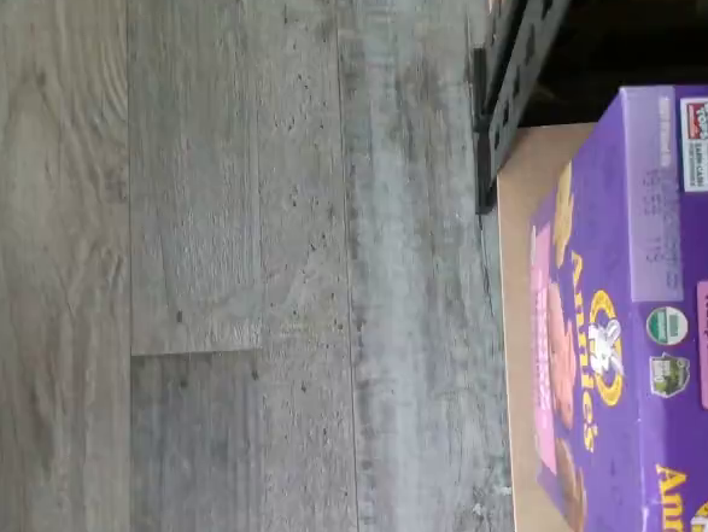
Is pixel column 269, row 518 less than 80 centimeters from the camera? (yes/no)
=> yes
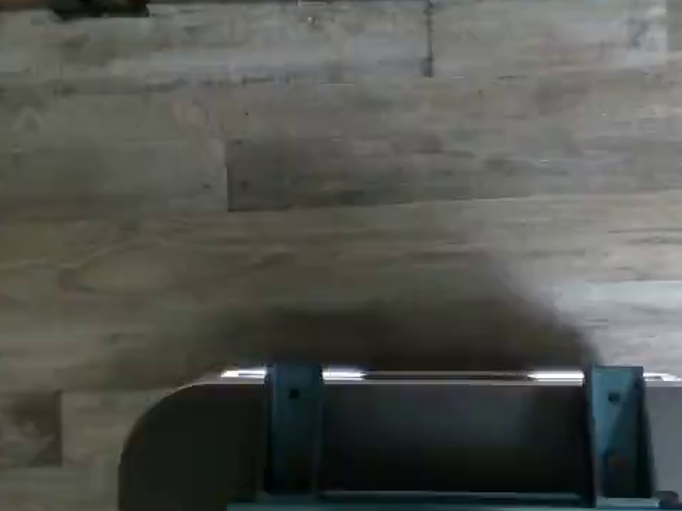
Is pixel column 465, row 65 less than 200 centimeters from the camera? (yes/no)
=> yes
